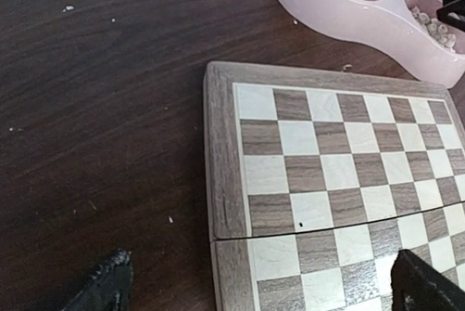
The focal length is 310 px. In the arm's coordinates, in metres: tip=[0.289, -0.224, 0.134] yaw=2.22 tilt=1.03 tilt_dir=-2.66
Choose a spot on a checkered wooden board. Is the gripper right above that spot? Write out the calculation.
Checkered wooden board: pixel (323, 276)
Going straight down, the gripper lands at: (219, 280)
Offset right in the picture ~ 0.071 m
Offset up in the picture ~ 0.003 m
Picture right, in the arm's axes = (cos(yaw), sin(yaw)) = (cos(2.22), sin(2.22)) = (-0.605, 0.797)
Picture up, in the arm's axes = (-sin(yaw), cos(yaw)) = (-0.797, -0.605)
Move = offset right * picture right + offset up * picture up = 0.071 * (-0.605, 0.797) + 0.003 * (-0.797, -0.605) = (-0.045, 0.055) m
Target = tip + move = (0.289, -0.224) + (-0.045, 0.055) = (0.244, -0.169) m
Length of the move = sqrt((-0.045)**2 + 0.055**2) = 0.071 m
Lined up (within 0.02 m)? 0.071 >= 0.02, so no
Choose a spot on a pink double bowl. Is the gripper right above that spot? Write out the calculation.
Pink double bowl: pixel (379, 21)
Going straight down, the gripper lands at: (219, 280)
Offset right in the picture ~ 0.165 m
Offset up in the picture ~ 0.267 m
Picture right, in the arm's axes = (cos(yaw), sin(yaw)) = (cos(2.22), sin(2.22)) = (-0.605, 0.797)
Picture up, in the arm's axes = (-sin(yaw), cos(yaw)) = (-0.797, -0.605)
Move = offset right * picture right + offset up * picture up = 0.165 * (-0.605, 0.797) + 0.267 * (-0.797, -0.605) = (-0.313, -0.030) m
Target = tip + move = (0.289, -0.224) + (-0.313, -0.030) = (-0.024, -0.254) m
Length of the move = sqrt((-0.313)**2 + (-0.030)**2) = 0.314 m
Lined up (within 0.02 m)? 0.314 >= 0.02, so no
